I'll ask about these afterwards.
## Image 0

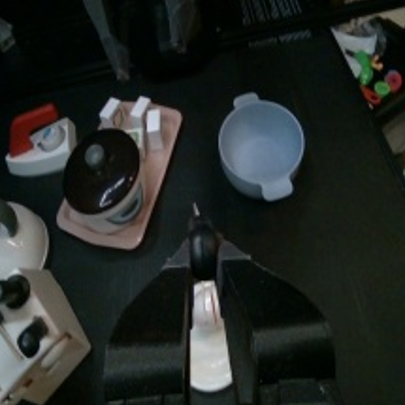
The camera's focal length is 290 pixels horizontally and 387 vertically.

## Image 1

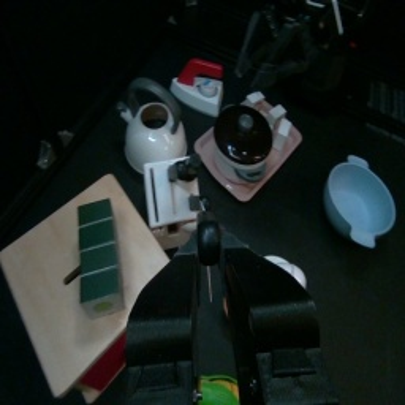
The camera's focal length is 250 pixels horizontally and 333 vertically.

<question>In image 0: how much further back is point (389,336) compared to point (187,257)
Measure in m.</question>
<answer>0.229 meters</answer>
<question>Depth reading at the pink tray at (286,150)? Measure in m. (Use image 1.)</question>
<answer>0.546 meters</answer>
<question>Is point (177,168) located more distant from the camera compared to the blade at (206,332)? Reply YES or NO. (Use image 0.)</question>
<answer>YES</answer>
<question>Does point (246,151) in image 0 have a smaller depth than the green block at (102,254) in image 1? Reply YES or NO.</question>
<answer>NO</answer>
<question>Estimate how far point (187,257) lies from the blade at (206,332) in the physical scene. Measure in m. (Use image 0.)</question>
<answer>0.255 meters</answer>
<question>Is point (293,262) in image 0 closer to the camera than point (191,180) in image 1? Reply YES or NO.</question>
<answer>NO</answer>
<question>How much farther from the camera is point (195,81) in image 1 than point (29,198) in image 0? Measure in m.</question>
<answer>0.105 meters</answer>
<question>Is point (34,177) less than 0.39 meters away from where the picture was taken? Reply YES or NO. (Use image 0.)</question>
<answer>NO</answer>
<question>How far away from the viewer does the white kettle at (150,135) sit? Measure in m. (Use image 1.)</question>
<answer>0.452 meters</answer>
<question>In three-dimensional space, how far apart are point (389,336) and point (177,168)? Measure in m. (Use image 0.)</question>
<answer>0.335 meters</answer>
